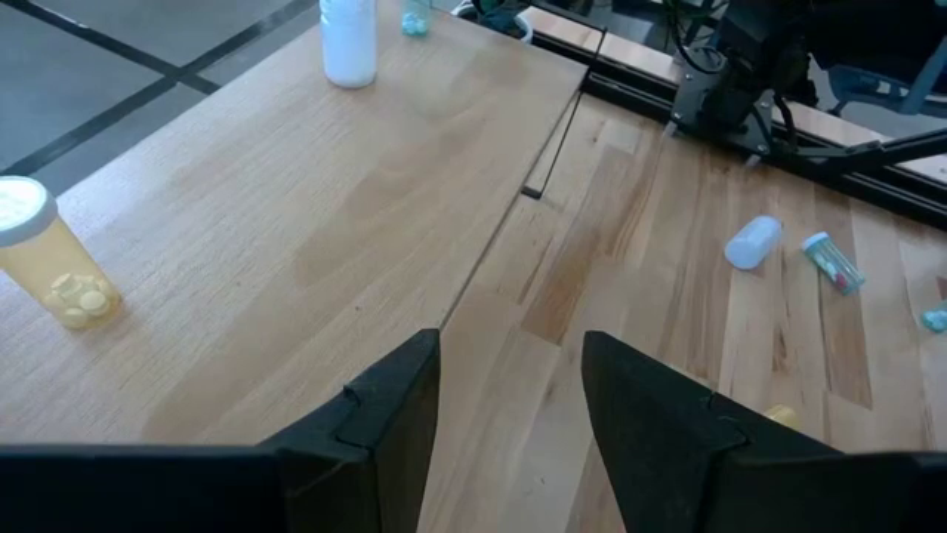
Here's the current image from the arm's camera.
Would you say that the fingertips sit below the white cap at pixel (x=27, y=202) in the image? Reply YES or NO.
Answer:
YES.
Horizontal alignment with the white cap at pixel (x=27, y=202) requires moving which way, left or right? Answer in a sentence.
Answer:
Horizontally, the white cap at pixel (x=27, y=202) is offset from the gripper to the left.
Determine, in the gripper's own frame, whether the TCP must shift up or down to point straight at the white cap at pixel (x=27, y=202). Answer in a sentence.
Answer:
For pointing at the white cap at pixel (x=27, y=202), the required vertical shift in gripper coordinates is up.
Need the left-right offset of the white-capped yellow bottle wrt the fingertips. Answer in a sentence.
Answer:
Measured left/right from the fingertips, the white-capped yellow bottle sits 6.3 inches to the left.
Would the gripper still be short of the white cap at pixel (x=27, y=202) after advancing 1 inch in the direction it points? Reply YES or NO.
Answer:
YES.
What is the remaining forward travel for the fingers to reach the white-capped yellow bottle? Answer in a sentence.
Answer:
Ignoring sideways offset, the white-capped yellow bottle is ahead of the fingertips along the gripper's axis by 2.3 inches.
